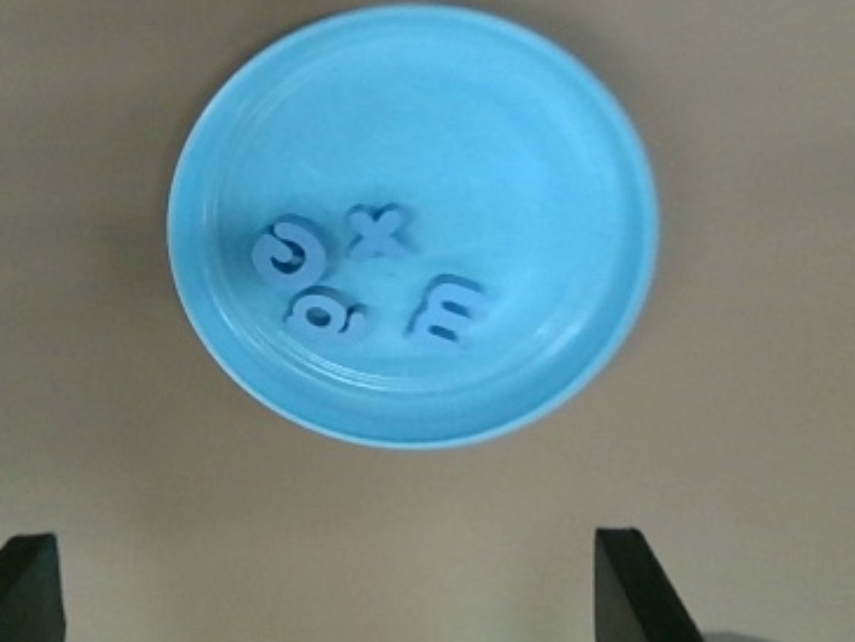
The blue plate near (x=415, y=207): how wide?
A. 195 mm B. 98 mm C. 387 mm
A

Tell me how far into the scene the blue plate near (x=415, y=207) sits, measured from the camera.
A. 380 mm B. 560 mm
A

